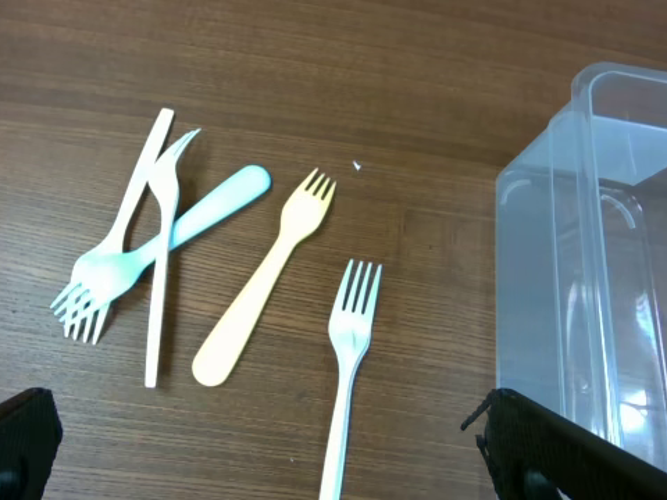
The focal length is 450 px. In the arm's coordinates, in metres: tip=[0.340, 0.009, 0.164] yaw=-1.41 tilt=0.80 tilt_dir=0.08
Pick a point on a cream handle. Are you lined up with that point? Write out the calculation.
Cream handle: at (216, 359)
Going straight down, the gripper lands at: (247, 411)
Offset right in the image ≈ -0.020 m
Offset up in the image ≈ 0.030 m
Image right, in the arm's axes = (cos(yaw), sin(yaw)) = (cos(-1.41), sin(-1.41)) = (0.160, -0.987)
Image up, in the arm's axes = (-sin(yaw), cos(yaw)) = (0.987, 0.160)
Move = offset right × image right + offset up × image up = -0.020 × (0.160, -0.987) + 0.030 × (0.987, 0.160) = (0.026, 0.025) m
Target = tip + move = (0.340, 0.009) + (0.026, 0.025) = (0.366, 0.034) m
Distance to move = √(0.026² + 0.025²) = 0.036 m
Lined up (within 0.02 m)? 0.036 ≥ 0.02, so no
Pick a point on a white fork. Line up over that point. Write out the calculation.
White fork: at (352, 317)
Going straight down, the gripper lands at: (247, 411)
Offset right in the image ≈ 0.064 m
Offset up in the image ≈ 0.057 m
Image right, in the arm's axes = (cos(yaw), sin(yaw)) = (cos(-1.41), sin(-1.41)) = (0.160, -0.987)
Image up, in the arm's axes = (-sin(yaw), cos(yaw)) = (0.987, 0.160)
Move = offset right × image right + offset up × image up = 0.064 × (0.160, -0.987) + 0.057 × (0.987, 0.160) = (0.066, -0.054) m
Target = tip + move = (0.340, 0.009) + (0.066, -0.054) = (0.406, -0.045) m
Distance to move = √(0.066² + (-0.054)²) = 0.085 m
Lined up to begin with (within 0.02 m)? 0.085 ≥ 0.02, so no
